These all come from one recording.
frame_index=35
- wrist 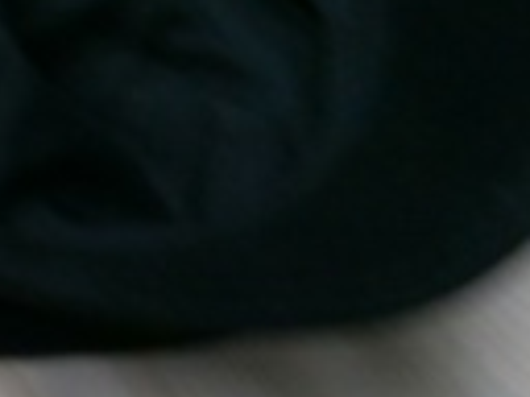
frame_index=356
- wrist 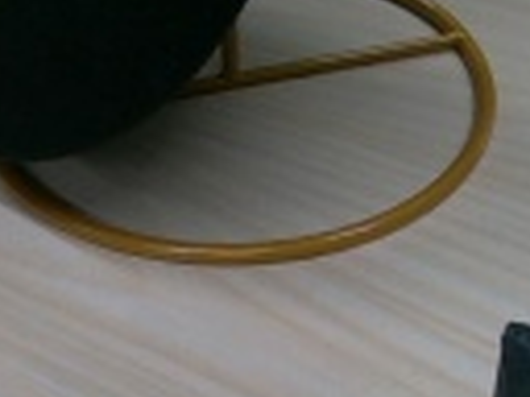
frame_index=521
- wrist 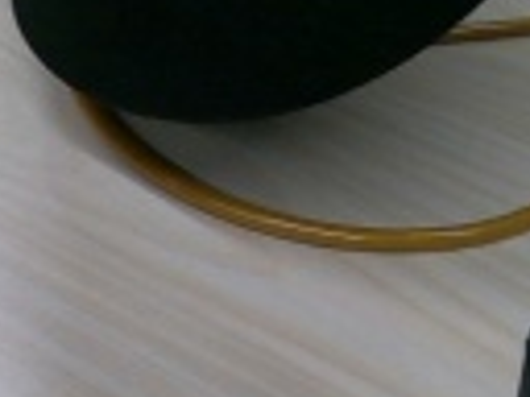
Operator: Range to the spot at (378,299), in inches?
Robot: 8.2
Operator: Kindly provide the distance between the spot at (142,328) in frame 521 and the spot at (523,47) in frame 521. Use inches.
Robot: 6.2
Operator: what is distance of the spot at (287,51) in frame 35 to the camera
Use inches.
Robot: 9.7
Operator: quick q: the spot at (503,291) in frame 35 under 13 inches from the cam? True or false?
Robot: True
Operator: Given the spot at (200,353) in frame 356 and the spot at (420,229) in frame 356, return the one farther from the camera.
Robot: spot at (420,229) in frame 356
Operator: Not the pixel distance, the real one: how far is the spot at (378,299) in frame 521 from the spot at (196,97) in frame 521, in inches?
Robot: 2.6
